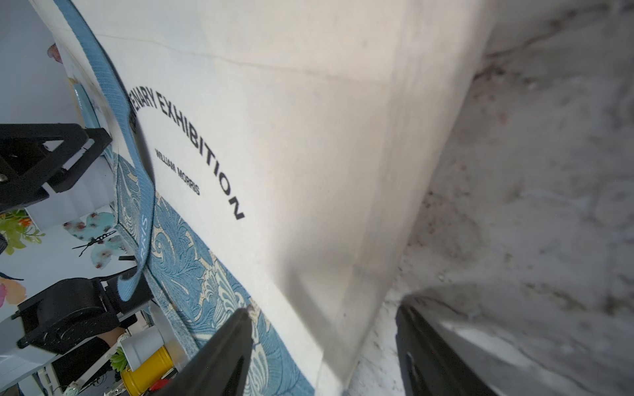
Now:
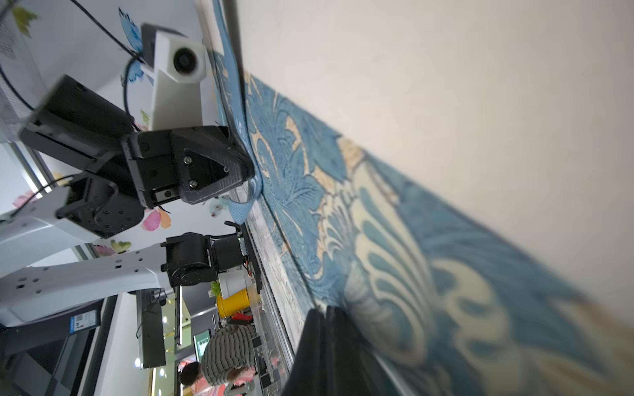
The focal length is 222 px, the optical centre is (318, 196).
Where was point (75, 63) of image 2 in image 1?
out of view
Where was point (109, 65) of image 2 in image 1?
out of view
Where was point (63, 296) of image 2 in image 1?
out of view
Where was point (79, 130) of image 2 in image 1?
out of view
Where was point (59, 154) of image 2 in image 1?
out of view
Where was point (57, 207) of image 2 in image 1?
out of view
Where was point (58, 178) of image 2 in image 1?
out of view
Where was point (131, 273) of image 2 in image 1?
out of view
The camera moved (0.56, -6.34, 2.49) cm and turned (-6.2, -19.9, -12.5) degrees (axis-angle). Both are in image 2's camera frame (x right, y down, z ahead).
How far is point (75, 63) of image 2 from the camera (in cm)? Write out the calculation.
Match in image 1: out of view, so can't triangulate
Depth by eye ~ 46.2 cm
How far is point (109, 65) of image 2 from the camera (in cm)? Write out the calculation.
Match in image 1: out of view, so can't triangulate
Depth by eye ~ 48.7 cm
